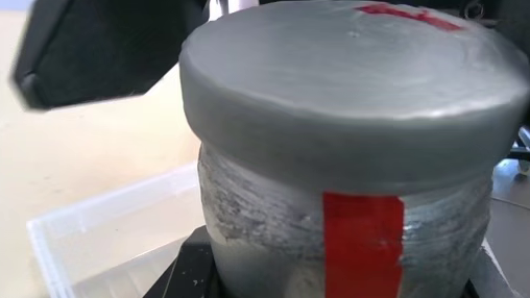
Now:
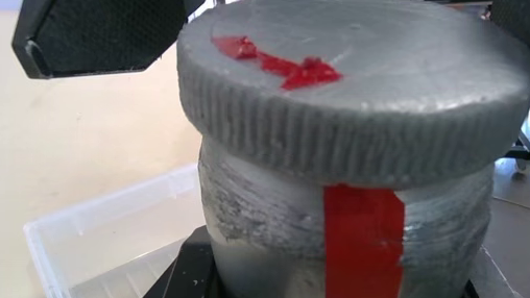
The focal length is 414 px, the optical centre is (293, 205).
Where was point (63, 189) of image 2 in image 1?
[65, 186]
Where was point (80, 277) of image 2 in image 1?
[83, 274]
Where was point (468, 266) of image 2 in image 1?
on the gripper
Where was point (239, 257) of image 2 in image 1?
on the gripper
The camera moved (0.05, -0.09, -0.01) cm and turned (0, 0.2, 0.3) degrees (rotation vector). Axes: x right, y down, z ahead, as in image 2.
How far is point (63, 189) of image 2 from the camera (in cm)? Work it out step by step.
In image 1: (65, 186)
Lens distortion: small
Without the rotation = (65, 186) rotated by (0, -0.2, -0.3) degrees = (63, 187)
Disparity in y = 187 - 189 = -2 px, too small to triangulate
Depth by eye ≈ 29.4 cm
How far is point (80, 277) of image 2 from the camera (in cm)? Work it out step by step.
In image 1: (83, 274)
Lens distortion: small
Without the rotation = (83, 274) rotated by (0, -0.2, -0.3) degrees = (82, 275)
Disparity in x = 82 - 80 = 2 px, too small to triangulate
Depth by eye ≈ 22.9 cm
